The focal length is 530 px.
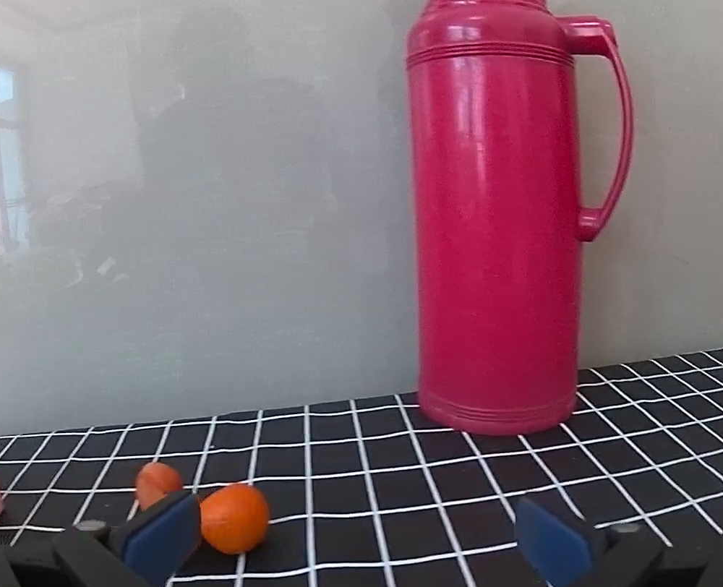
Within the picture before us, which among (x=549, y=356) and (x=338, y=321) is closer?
(x=549, y=356)

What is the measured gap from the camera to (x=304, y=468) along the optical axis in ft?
1.15

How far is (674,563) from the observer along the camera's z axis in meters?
0.07

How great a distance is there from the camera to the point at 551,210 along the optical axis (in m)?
0.36

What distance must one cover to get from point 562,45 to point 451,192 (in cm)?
13.9

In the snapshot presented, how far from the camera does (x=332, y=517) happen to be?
11.60 inches

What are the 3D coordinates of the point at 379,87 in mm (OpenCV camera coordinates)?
(16, -179, 442)

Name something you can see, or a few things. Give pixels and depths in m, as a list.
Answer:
- checked tablecloth (698, 457): 0.316 m
- pink thermos (496, 190): 0.356 m

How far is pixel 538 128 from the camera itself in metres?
0.34

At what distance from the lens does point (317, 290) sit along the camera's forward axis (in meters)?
0.47

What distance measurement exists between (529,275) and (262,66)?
277 mm

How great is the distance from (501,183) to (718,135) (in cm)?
34.3

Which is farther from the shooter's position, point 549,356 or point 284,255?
point 284,255

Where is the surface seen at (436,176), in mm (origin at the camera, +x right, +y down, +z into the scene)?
(53, -84, 377)

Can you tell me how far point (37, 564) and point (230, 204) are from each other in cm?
40.0

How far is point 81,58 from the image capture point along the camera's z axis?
1.322 feet

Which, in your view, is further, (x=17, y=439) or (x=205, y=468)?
(x=17, y=439)

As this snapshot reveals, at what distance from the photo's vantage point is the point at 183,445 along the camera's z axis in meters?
0.39
